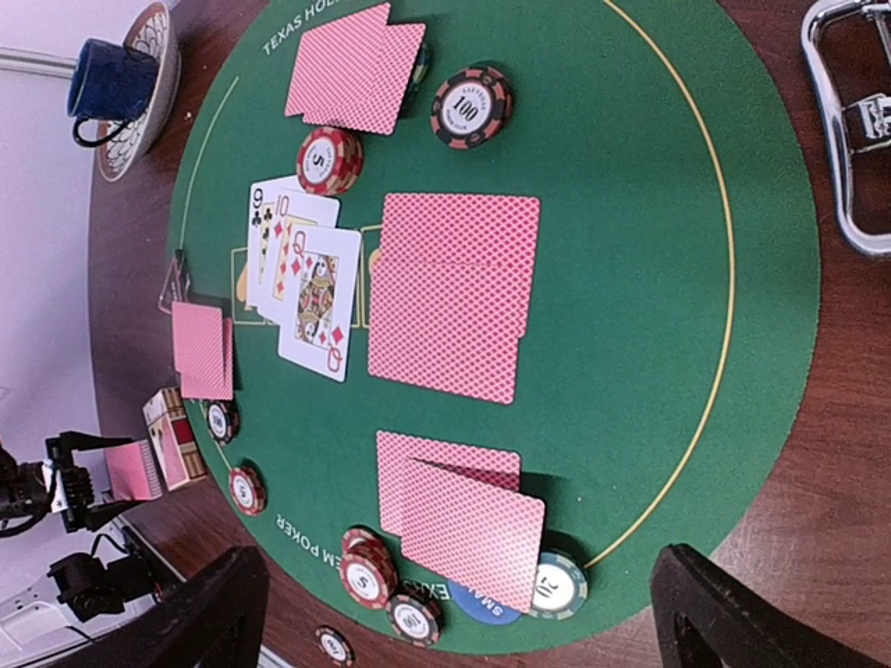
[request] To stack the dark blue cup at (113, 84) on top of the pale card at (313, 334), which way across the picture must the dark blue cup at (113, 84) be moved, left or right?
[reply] Right.
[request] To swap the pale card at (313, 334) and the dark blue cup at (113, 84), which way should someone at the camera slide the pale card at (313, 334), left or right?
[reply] Left.
